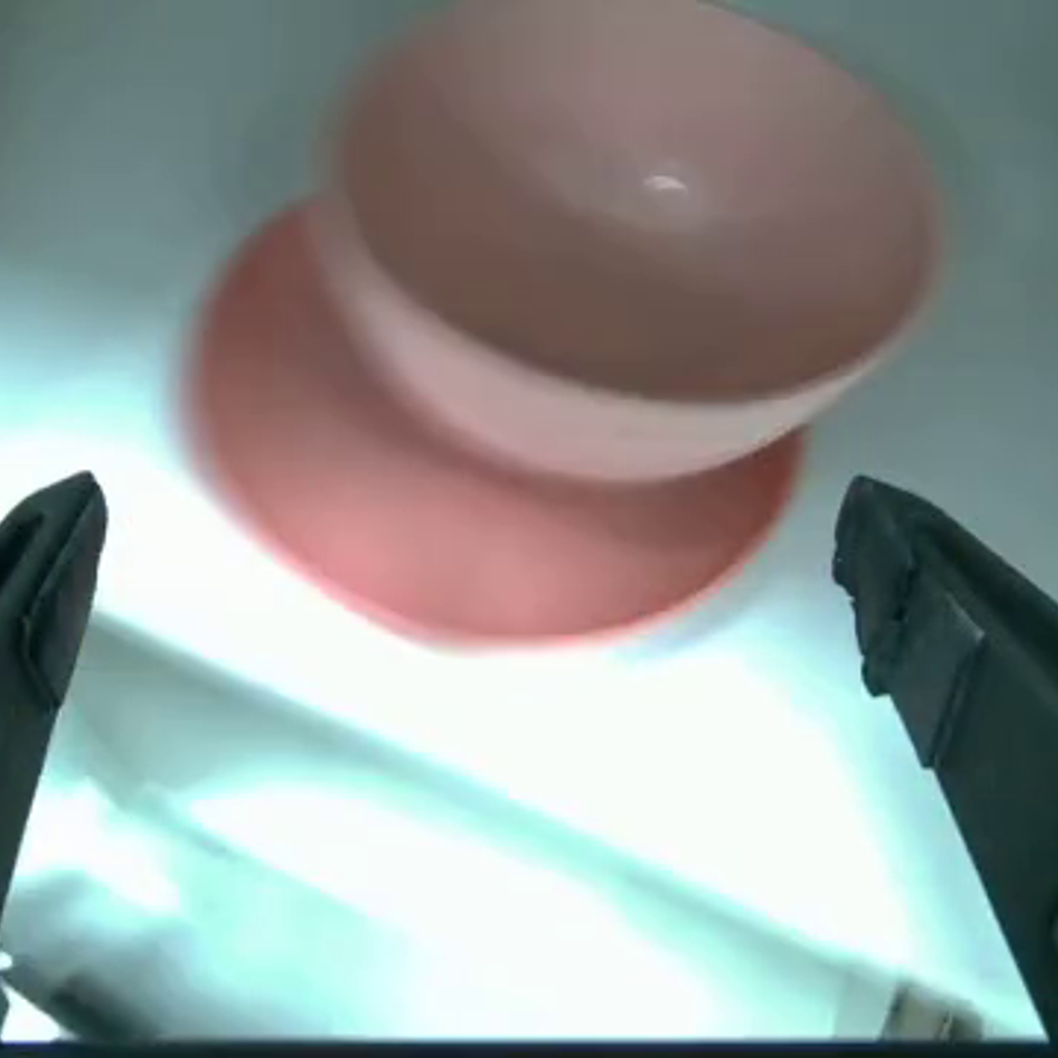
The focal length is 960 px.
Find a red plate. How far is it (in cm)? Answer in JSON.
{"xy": [483, 556], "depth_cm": 22.7}
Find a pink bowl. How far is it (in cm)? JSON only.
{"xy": [627, 216], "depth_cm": 25.4}
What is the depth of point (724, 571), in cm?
21.9
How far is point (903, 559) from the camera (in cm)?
10.6
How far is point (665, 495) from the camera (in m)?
0.23
